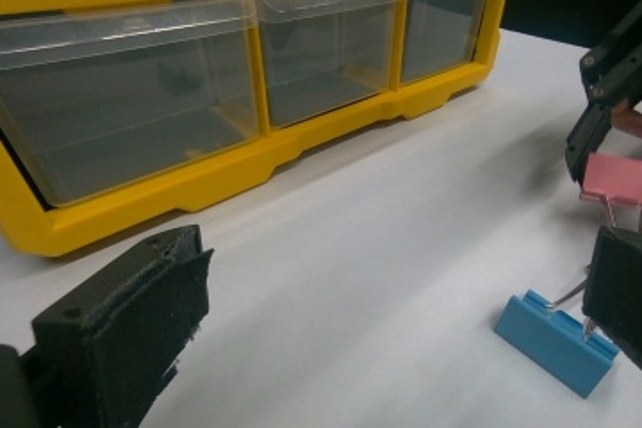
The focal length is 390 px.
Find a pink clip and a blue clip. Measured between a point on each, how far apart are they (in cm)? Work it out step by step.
Pink clip: pixel (632, 182), depth ≈ 20.2 cm
Blue clip: pixel (539, 330), depth ≈ 15.5 cm
Offset across the image ≈ 9.5 cm
Depth offset = 20.2 - 15.5 = 4.7 cm
Distance = sqrt(offset across the image^2 + depth offset^2) = sqrt(9.5^2 + 4.7^2) = 10.6 cm
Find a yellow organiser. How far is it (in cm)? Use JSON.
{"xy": [156, 98], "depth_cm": 18.9}
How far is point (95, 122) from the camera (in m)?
0.175
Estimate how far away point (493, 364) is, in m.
0.161
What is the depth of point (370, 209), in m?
0.236
